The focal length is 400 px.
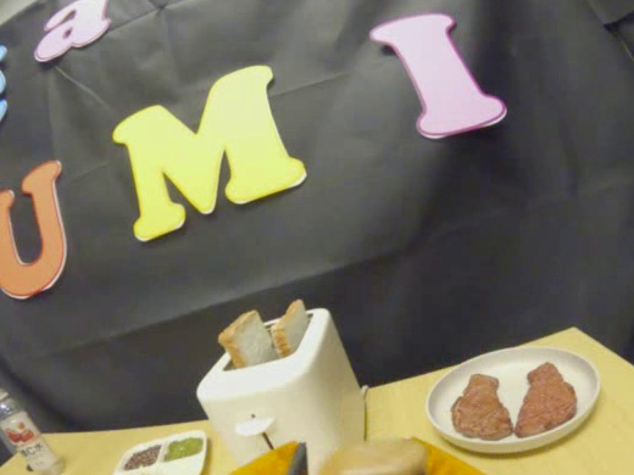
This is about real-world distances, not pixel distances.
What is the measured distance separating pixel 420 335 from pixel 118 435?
2.045ft

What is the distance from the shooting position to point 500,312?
25.79 inches

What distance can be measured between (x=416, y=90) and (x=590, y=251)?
1.559 ft

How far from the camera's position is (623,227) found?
606 mm

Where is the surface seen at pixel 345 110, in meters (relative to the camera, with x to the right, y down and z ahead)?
(0.047, -0.264, 0.677)

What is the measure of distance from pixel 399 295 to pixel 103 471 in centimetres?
62.6

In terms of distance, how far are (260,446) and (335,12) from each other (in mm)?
834

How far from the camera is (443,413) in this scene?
1.319 ft

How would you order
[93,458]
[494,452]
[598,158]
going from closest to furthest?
[494,452] < [93,458] < [598,158]

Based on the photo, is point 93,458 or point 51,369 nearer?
point 93,458

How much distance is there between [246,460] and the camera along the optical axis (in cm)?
32.8

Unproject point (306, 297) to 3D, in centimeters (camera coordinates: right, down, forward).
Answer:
(-1.9, 12.1, 69.2)

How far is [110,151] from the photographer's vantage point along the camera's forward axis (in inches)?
28.26

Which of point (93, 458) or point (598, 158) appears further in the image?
point (598, 158)

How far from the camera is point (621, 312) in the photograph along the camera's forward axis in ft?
2.028

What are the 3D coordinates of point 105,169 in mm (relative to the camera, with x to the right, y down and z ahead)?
(-433, -172, 715)

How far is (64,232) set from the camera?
717 mm

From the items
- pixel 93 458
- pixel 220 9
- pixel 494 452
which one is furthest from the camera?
pixel 220 9

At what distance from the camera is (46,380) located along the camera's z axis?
725 millimetres

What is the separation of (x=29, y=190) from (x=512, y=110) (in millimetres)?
1033

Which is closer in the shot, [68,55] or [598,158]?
[598,158]

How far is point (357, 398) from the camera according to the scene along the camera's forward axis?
45.7 centimetres

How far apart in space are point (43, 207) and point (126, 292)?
1.038 feet
